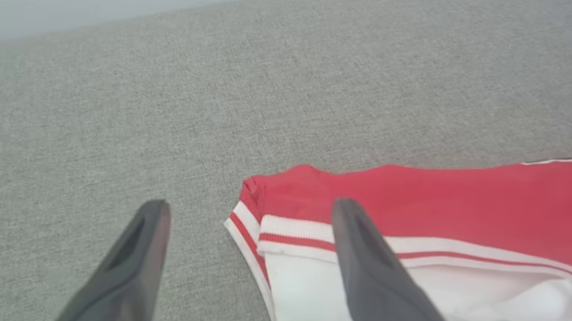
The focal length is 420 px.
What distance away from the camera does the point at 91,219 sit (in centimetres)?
21.8

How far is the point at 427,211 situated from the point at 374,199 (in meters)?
0.026

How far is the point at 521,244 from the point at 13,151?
0.294 meters

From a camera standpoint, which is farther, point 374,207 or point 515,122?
point 515,122

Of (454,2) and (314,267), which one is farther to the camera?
(454,2)

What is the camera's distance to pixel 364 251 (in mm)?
84

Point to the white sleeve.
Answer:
[489,314]

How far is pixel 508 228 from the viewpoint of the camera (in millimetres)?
206

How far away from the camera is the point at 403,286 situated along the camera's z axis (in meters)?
0.074

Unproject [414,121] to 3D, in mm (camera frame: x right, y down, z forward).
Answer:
(81, -24, 266)

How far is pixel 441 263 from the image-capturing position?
7.35 inches

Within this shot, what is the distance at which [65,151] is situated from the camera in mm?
251

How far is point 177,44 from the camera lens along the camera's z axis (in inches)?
13.25

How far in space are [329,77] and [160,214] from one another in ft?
0.726

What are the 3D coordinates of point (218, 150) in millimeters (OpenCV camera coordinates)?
(-41, -6, 250)

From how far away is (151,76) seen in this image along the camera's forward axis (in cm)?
30.5

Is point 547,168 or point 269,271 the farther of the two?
point 547,168

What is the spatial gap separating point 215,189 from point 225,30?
174 millimetres
